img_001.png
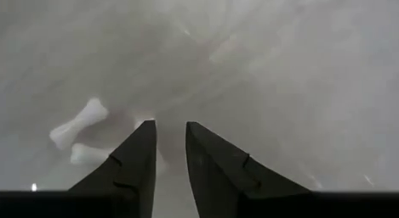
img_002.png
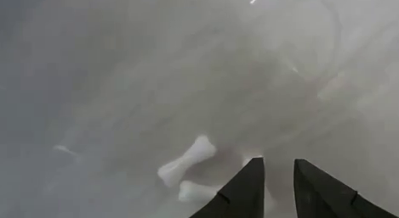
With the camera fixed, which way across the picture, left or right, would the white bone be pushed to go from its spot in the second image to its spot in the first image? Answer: left
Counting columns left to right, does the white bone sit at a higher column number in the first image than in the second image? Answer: no
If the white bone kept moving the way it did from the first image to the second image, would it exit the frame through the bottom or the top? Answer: the bottom
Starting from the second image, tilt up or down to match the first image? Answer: down
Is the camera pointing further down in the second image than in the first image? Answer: no
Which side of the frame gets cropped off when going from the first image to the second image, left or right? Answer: right
